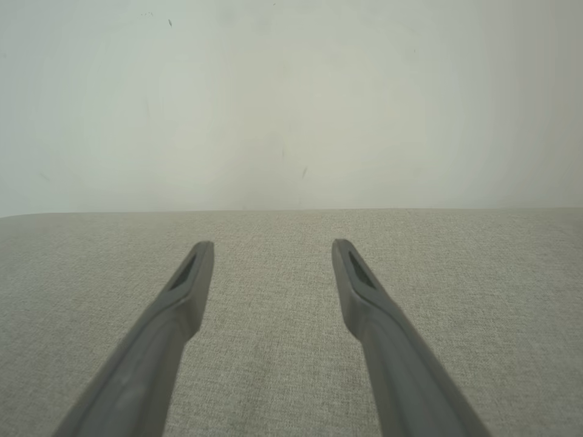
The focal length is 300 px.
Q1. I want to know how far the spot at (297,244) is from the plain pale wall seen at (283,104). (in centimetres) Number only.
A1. 28.7

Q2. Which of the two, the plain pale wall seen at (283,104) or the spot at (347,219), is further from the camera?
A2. plain pale wall seen at (283,104)

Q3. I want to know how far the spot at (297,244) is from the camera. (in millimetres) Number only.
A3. 282

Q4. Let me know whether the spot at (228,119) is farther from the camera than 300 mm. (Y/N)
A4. Y

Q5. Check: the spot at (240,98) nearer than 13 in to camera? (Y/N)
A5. N

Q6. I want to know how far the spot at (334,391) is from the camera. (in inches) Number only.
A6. 5.8

